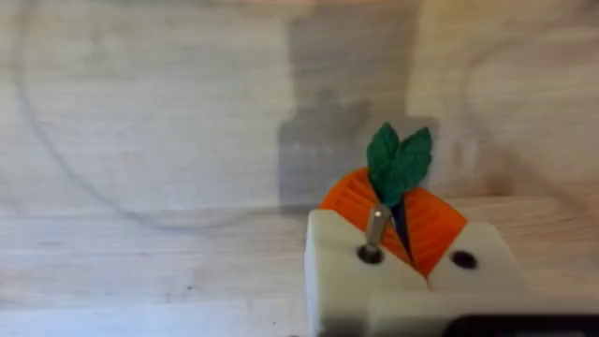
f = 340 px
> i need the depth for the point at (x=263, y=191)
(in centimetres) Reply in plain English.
From the viewpoint of this photo, the point at (x=263, y=191) is 25 cm away.
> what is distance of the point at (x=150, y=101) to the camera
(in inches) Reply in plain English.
The point at (x=150, y=101) is at a depth of 8 in.
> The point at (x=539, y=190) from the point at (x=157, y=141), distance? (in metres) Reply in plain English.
The segment joining the point at (x=539, y=190) and the point at (x=157, y=141) has a length of 0.28 m.
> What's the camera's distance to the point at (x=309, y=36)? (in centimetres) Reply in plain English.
The distance between the lens and the point at (x=309, y=36) is 20 cm.
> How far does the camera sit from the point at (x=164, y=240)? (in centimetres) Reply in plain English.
The distance from the camera to the point at (x=164, y=240) is 26 cm.
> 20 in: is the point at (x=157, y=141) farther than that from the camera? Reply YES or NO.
NO
